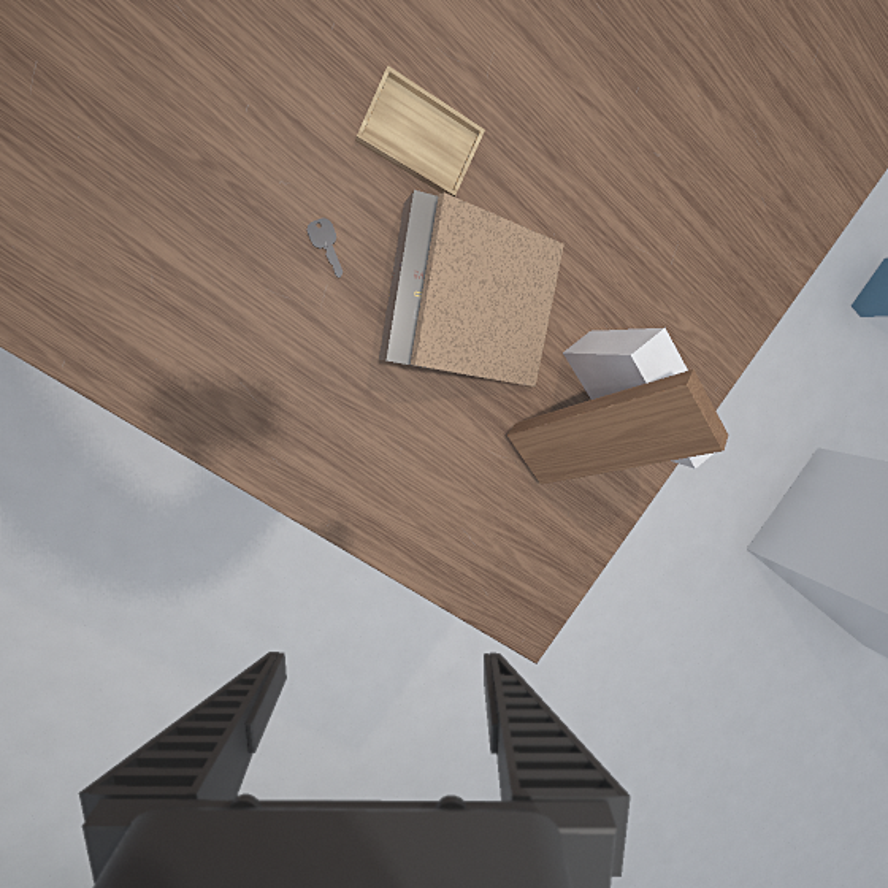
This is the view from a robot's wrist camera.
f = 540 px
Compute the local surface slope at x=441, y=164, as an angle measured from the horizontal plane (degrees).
0°
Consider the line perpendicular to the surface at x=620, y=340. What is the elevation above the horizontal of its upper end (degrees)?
0°
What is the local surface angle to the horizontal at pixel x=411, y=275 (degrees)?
0°
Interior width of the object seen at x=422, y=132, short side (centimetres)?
5cm
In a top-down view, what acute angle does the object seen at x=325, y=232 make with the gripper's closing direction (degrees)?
69°
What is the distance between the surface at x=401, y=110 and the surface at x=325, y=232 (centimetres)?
11cm
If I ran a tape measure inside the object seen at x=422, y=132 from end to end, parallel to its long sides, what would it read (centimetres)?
8cm
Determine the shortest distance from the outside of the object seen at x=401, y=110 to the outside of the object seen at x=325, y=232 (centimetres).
6cm
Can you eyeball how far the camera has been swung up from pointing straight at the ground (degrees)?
18°
